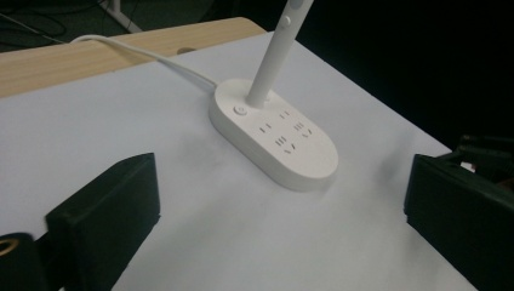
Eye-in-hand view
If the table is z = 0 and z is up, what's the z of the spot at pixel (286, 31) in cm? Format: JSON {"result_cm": 13.2}
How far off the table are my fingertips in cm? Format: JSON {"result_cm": 15.0}
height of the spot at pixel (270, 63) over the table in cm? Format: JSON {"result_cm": 9.4}
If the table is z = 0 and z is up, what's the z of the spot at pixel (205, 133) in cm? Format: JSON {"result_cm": 0.0}
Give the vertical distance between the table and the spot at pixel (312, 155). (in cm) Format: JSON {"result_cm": 3.1}
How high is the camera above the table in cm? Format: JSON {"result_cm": 23.1}
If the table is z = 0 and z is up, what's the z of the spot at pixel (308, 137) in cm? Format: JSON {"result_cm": 3.1}
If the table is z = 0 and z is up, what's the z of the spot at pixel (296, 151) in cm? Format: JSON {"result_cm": 3.1}
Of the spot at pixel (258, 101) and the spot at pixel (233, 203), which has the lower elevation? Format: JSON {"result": "spot at pixel (233, 203)"}
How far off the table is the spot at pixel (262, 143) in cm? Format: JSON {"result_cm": 3.0}
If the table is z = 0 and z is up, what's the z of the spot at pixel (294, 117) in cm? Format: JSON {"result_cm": 3.0}
